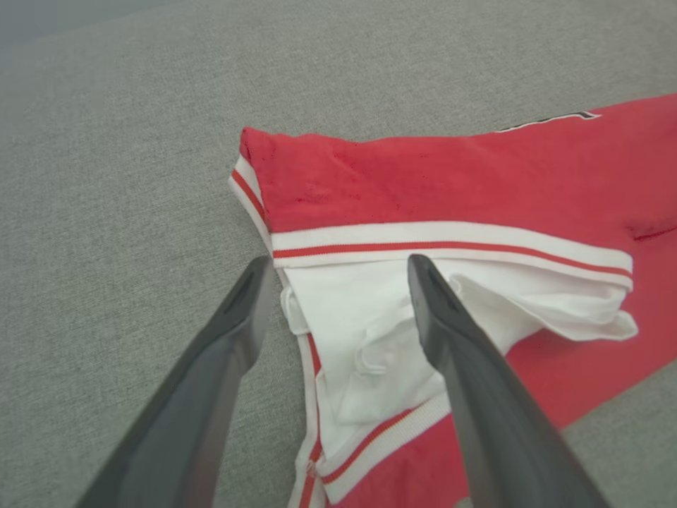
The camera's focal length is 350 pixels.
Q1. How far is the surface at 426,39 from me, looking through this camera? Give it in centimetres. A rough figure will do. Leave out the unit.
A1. 24

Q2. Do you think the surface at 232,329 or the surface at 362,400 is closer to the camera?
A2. surface at 232,329

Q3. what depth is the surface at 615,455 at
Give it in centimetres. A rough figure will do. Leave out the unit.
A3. 14

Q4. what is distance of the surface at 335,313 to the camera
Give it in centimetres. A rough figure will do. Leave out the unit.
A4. 14

